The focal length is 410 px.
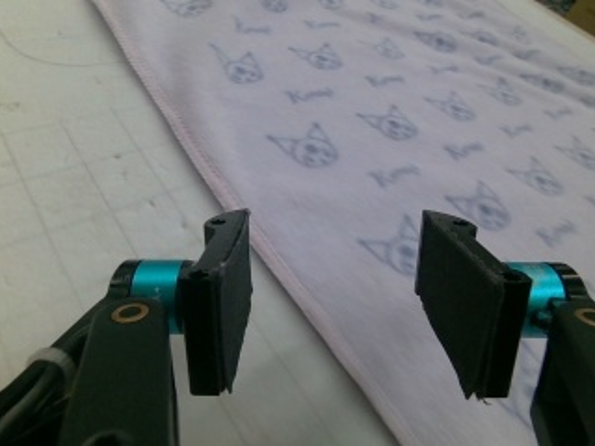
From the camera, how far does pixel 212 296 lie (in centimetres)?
7.1

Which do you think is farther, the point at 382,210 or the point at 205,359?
the point at 382,210

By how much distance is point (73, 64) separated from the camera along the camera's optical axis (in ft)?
0.58

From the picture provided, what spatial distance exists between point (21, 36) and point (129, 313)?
17.6 centimetres

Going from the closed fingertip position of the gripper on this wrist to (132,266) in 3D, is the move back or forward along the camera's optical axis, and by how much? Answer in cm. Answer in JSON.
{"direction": "back", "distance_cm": 3.3}

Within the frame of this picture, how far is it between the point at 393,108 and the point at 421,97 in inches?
1.10

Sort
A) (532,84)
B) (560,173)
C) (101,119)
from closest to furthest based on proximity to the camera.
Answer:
(101,119) → (560,173) → (532,84)

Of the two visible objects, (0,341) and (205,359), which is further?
(0,341)

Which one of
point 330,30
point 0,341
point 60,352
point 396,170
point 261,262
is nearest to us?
point 60,352

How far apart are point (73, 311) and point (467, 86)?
256mm

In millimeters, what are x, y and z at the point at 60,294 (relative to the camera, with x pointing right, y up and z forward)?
(-67, -20, 114)

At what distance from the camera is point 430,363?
13.1 cm

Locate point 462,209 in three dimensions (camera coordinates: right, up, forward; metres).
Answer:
(0.075, 0.006, 0.184)

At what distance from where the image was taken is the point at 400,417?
11.7cm

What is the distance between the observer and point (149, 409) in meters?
0.05

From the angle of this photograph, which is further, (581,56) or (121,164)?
(581,56)

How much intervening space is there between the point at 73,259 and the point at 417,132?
0.17m

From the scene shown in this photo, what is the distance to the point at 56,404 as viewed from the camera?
6.2 centimetres

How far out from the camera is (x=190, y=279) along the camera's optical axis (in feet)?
0.23

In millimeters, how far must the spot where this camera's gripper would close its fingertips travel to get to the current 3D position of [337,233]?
42

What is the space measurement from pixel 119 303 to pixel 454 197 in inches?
6.23

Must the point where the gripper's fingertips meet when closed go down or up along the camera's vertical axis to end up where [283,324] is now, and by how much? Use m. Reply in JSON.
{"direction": "down", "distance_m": 0.024}

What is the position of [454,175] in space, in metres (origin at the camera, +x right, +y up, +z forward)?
(0.077, 0.023, 0.198)

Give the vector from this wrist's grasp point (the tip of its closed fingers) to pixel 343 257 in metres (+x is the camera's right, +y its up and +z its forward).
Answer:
(0.008, -0.005, 0.035)

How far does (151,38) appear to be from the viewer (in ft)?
0.67

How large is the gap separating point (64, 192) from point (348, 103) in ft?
0.47

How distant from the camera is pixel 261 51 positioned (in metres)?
0.22
